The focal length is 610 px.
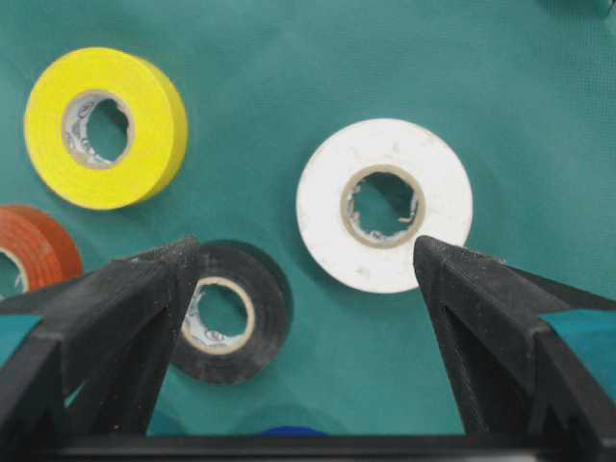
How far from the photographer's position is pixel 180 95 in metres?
0.295

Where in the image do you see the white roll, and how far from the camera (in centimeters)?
(385,205), 28.2 centimeters

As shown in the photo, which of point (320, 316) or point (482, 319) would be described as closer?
point (482, 319)

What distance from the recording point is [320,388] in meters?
0.299

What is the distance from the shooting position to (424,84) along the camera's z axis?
27.3cm

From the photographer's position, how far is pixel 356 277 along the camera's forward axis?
26.8 cm

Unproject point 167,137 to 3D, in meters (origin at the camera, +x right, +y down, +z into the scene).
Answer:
(-0.060, -0.041, 0.279)

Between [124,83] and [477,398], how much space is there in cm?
21.8

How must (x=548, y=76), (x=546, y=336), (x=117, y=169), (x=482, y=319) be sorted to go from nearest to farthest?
1. (x=546, y=336)
2. (x=482, y=319)
3. (x=548, y=76)
4. (x=117, y=169)

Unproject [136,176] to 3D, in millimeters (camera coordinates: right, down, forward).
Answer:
(-76, -23, 285)

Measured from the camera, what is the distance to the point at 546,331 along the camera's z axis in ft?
0.313

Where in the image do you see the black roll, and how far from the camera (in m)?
[232,309], 0.302 m

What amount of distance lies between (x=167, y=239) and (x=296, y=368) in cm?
9.0

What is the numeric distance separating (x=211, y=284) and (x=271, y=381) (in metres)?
0.057

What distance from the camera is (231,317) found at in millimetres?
302

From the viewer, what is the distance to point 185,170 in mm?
299

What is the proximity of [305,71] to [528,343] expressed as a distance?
0.208 m

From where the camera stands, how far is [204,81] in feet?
0.958

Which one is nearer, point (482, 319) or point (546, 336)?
point (546, 336)
